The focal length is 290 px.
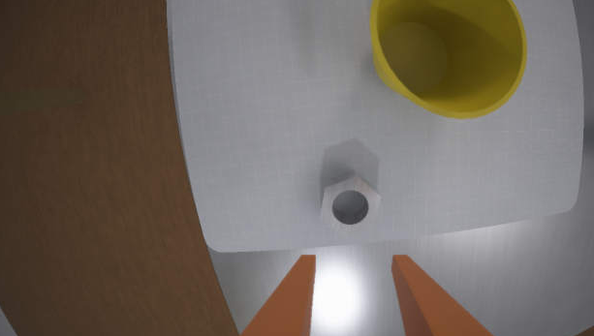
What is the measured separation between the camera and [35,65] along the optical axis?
116.8 cm

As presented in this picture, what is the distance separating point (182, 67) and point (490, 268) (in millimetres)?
317

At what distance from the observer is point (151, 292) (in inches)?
53.56

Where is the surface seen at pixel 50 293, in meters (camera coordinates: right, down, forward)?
(-2.069, 0.962, 1.570)

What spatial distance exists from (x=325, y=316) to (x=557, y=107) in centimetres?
28.5

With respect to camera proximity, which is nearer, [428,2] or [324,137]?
[428,2]

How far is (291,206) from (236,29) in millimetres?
139

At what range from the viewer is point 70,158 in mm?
1249

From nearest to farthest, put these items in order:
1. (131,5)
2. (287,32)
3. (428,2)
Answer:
(428,2) < (287,32) < (131,5)

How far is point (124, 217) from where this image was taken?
1271mm

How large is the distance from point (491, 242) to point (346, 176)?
0.149 meters

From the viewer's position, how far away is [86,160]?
4.049 ft

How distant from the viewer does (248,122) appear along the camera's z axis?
0.670ft

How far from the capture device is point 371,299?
22.6cm

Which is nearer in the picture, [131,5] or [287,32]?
[287,32]

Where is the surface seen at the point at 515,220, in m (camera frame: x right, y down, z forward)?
(0.190, 0.044, 0.194)

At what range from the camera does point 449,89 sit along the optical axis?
15.8 cm
